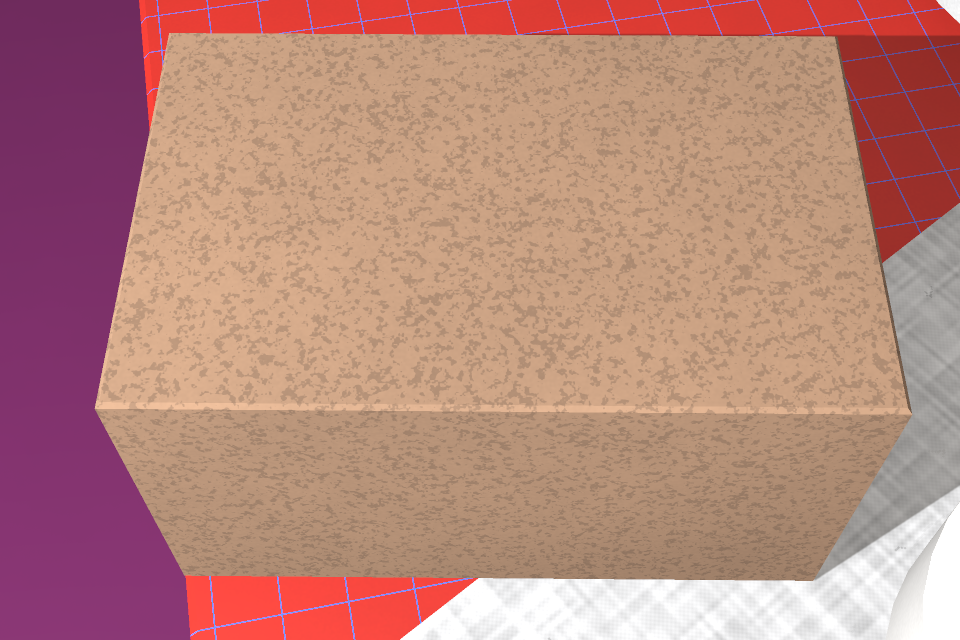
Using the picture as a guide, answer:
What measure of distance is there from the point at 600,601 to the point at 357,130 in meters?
0.110

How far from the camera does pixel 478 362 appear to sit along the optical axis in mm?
210

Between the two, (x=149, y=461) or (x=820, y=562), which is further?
(x=820, y=562)

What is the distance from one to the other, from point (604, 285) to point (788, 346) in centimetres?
3.3

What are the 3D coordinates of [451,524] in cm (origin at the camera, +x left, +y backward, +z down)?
(0.6, -24.4, 4.0)

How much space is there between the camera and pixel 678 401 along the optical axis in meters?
0.206

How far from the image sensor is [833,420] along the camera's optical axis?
207 millimetres

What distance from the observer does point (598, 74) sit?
0.804 ft

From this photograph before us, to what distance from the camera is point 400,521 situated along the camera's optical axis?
243mm

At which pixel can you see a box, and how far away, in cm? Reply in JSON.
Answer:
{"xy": [503, 308], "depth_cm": 21.6}

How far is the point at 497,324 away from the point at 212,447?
5.4cm

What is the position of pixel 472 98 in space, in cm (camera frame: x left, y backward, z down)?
(0.1, -24.2, -4.2)

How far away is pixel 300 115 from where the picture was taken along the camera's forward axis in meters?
0.240

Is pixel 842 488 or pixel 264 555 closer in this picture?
pixel 842 488

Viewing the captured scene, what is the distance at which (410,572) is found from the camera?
0.266 meters

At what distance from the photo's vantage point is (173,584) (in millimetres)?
921

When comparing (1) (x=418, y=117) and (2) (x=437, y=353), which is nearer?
(2) (x=437, y=353)

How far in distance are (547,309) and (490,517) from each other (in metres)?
0.048
